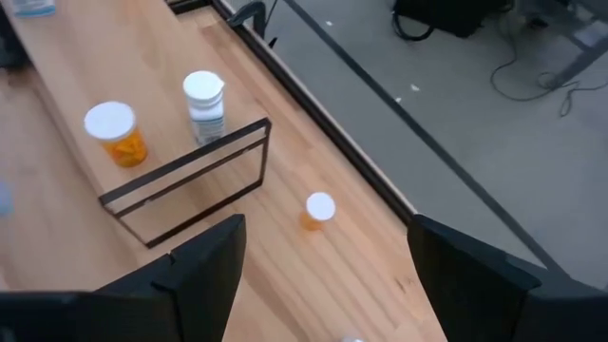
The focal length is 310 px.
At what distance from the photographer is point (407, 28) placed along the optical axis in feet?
7.159

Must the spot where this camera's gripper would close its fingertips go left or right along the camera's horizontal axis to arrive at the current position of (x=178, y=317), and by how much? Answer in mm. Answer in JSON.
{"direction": "left", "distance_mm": 35}

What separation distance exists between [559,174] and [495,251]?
227.3 cm

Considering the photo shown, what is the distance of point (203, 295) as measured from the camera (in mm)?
71

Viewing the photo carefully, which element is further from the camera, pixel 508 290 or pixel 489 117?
pixel 489 117

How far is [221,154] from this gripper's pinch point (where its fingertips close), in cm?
29.2

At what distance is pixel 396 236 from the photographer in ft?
1.759

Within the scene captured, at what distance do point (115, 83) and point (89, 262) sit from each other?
0.252 meters

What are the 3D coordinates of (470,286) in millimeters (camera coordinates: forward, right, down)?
(73, 40, 27)

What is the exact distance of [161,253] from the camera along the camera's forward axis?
1.493ft

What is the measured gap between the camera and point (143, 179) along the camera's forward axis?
1.037 feet

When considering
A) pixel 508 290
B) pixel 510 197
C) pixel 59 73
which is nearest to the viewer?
pixel 508 290

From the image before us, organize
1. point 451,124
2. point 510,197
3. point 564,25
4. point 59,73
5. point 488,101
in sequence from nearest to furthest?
point 59,73 < point 510,197 < point 451,124 < point 488,101 < point 564,25

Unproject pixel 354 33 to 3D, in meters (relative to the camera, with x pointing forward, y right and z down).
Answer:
(2.074, 0.359, -0.940)

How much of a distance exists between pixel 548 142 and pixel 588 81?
2.828 feet

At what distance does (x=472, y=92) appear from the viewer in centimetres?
200.3

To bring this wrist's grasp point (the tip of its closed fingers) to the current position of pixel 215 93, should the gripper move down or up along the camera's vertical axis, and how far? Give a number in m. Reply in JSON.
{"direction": "up", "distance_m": 0.101}

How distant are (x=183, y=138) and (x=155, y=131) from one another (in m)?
0.035

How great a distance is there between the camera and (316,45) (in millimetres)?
1955

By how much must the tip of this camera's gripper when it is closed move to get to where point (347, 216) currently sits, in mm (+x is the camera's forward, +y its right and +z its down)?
(428, 69, 56)

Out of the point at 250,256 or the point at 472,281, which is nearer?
the point at 472,281

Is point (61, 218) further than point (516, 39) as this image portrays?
No

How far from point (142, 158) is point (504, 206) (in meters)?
1.809

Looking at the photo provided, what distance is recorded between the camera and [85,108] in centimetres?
37.5

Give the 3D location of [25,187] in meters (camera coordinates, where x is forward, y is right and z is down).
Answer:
(0.461, -0.417, 0.022)

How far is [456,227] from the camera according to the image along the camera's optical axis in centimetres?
151.8

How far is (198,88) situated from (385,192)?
1.227ft
